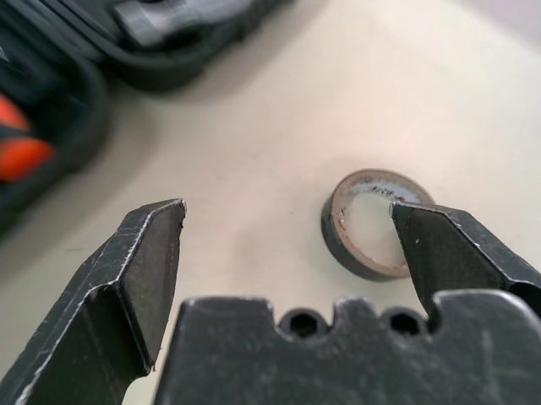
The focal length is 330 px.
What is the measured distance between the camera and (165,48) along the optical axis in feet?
0.53

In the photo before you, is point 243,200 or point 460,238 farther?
point 243,200

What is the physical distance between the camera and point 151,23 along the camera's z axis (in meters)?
0.16

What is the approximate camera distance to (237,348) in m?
0.05

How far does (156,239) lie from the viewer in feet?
0.25

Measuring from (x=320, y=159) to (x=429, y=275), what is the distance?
8.9 centimetres

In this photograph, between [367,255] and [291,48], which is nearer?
[367,255]

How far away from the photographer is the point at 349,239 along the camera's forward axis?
0.14m

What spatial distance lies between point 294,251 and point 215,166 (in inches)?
2.07

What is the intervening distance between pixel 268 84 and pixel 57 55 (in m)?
0.10

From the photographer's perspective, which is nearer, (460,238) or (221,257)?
(460,238)

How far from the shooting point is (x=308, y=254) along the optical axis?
147 millimetres

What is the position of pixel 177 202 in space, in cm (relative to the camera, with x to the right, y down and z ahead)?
(-2.6, 0.2, 9.8)

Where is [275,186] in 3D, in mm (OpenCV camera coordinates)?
(4, -5, 156)

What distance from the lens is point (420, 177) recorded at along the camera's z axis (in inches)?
6.48

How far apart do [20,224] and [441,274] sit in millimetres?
153

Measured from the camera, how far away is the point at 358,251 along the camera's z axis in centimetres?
13.8
